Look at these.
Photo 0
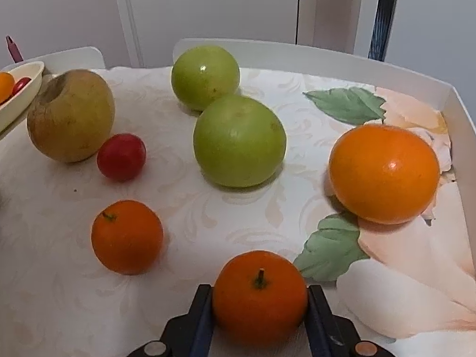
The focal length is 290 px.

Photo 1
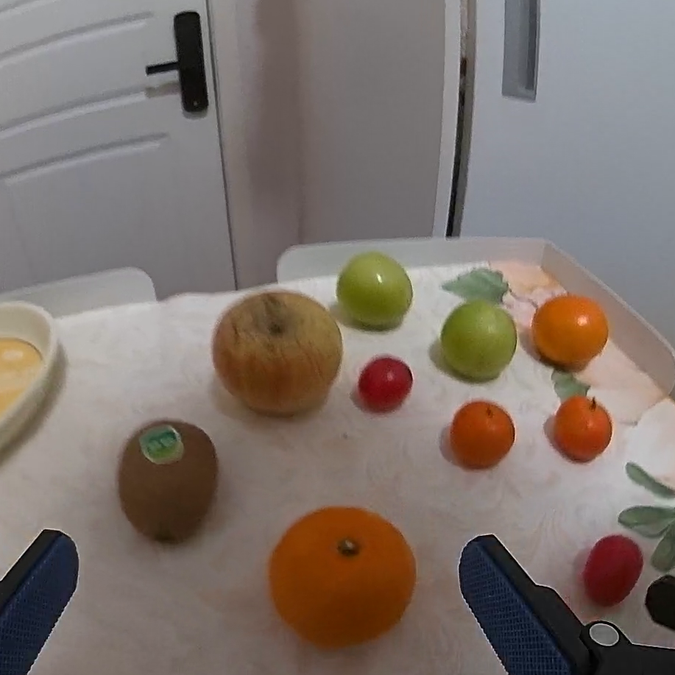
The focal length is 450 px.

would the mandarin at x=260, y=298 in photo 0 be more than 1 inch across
yes
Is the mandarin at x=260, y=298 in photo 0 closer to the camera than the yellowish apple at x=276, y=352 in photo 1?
yes
